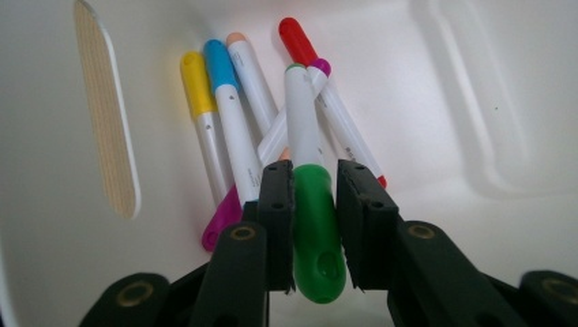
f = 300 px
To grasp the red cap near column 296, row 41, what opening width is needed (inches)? 0.6 in
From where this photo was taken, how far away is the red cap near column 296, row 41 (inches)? 8.1 in
